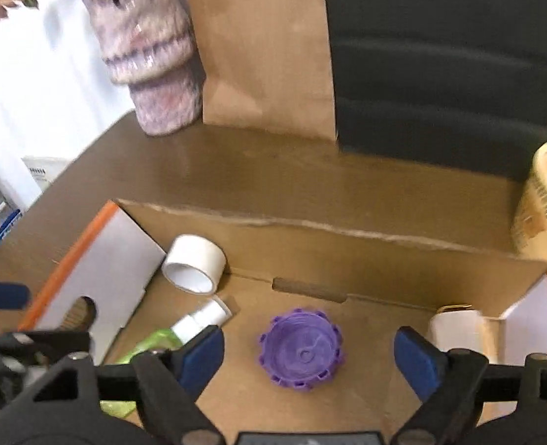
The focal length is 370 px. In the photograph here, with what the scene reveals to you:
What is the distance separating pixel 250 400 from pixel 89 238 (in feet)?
0.568

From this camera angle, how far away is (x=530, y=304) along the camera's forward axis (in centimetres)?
17.9

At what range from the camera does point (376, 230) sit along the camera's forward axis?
30.5 cm

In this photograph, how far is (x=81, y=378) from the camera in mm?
73

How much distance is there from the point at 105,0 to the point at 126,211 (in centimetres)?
28.7

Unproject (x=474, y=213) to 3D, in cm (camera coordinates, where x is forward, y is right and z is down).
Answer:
(29.4, 17.9, -1.0)

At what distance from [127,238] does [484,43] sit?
34.3 cm

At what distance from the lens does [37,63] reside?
2.282ft

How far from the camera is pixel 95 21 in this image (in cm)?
38.9

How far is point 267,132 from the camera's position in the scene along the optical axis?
0.453 meters

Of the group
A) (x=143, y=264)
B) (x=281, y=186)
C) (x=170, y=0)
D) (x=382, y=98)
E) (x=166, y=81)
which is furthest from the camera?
(x=166, y=81)

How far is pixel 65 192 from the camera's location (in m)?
0.476

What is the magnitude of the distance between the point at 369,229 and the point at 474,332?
0.480 feet

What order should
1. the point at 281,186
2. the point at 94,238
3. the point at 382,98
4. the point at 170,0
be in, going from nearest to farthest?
the point at 94,238
the point at 382,98
the point at 281,186
the point at 170,0

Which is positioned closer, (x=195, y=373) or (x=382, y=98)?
(x=195, y=373)

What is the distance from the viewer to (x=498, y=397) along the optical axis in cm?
7.2

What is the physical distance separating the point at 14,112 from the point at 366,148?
3.590 ft

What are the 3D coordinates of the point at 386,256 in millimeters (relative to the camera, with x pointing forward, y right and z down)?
(218, 69, 21)

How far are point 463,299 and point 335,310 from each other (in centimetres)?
9.1

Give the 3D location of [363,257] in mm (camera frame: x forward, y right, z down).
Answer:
(227, 57, 22)

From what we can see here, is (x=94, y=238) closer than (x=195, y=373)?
No

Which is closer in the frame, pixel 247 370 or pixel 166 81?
pixel 247 370

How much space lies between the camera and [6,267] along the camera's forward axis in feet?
1.280
